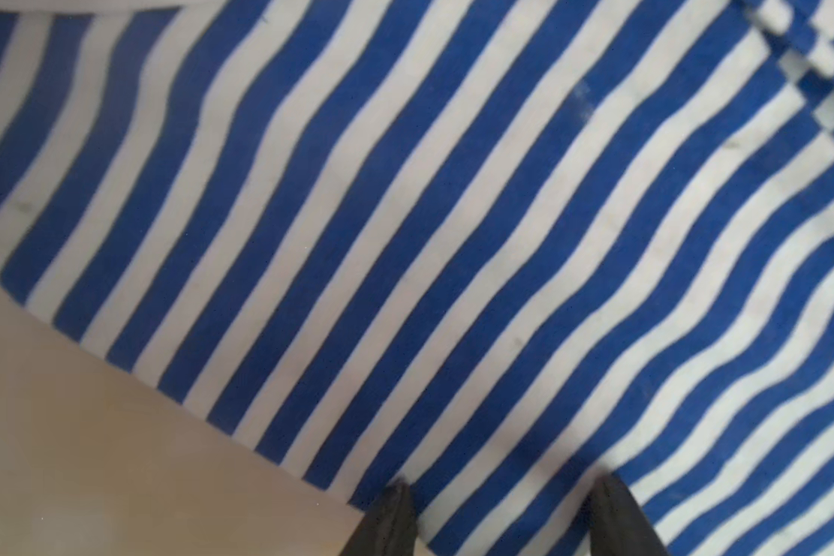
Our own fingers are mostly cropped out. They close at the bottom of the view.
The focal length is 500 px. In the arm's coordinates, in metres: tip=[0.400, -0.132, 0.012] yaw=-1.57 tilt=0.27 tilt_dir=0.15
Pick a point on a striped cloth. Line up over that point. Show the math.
Striped cloth: at (660, 139)
Where the gripper would land: (487, 522)
Gap right in the image ≈ 0.026 m
Gap up in the image ≈ 0.067 m
Image right, in the arm's axes = (cos(yaw), sin(yaw)) = (cos(-1.57), sin(-1.57)) = (0.001, -1.000)
Image up, in the arm's axes = (-sin(yaw), cos(yaw)) = (1.000, 0.001)
Move = gap right * image right + gap up * image up = 0.026 * (0.001, -1.000) + 0.067 * (1.000, 0.001) = (0.067, -0.026) m
Goal = tip + move = (0.400, -0.132) + (0.067, -0.026) = (0.467, -0.158) m
Distance to move = sqrt(0.067^2 + (-0.026)^2) = 0.072 m
Lined up before the move (within 0.02 m)? 0.072 >= 0.02, so no
